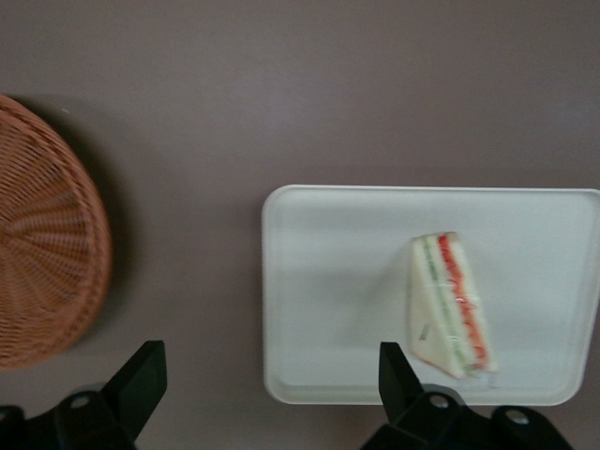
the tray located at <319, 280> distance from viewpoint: 414 mm
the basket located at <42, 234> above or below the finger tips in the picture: above
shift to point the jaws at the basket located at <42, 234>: 267 mm left, 9 mm up
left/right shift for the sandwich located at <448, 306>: 154 mm right
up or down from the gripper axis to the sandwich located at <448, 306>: down
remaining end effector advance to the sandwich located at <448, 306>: 180 mm
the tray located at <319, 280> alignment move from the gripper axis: 32 mm right, 47 mm down
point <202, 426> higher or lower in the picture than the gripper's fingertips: lower
